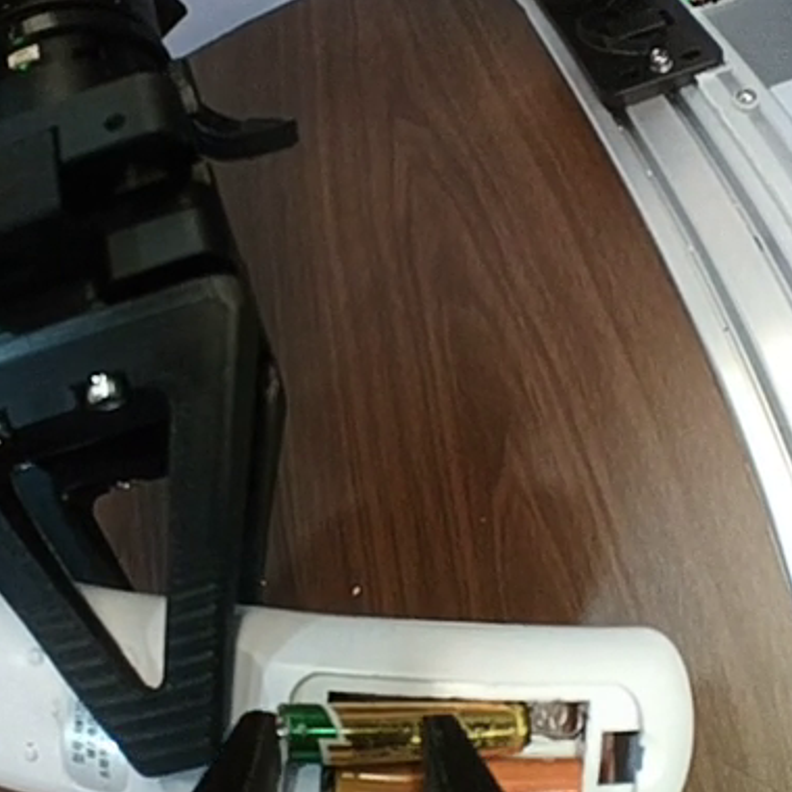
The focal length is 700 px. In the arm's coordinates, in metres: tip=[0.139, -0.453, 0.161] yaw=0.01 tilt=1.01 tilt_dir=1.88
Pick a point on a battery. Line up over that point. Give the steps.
Battery: at (344, 734)
Where the gripper would land: (366, 743)
Error right in the picture ≈ -0.004 m
Error up in the picture ≈ 0.002 m
Picture right, in the arm's axes = (cos(yaw), sin(yaw)) = (cos(0.01), sin(0.01)) = (1.000, 0.010)
Picture up, in the arm's axes = (-sin(yaw), cos(yaw)) = (-0.010, 1.000)
Move = error right × picture right + error up × picture up = -0.004 × (1.000, 0.010) + 0.002 × (-0.010, 1.000) = (-0.004, 0.002) m
New position = tip + move = (0.139, -0.453) + (-0.004, 0.002) = (0.135, -0.451) m
Distance to move = √((-0.004)² + 0.002²) = 0.004 m
Lined up before moving (within 0.02 m)? 0.004 < 0.02, so yes
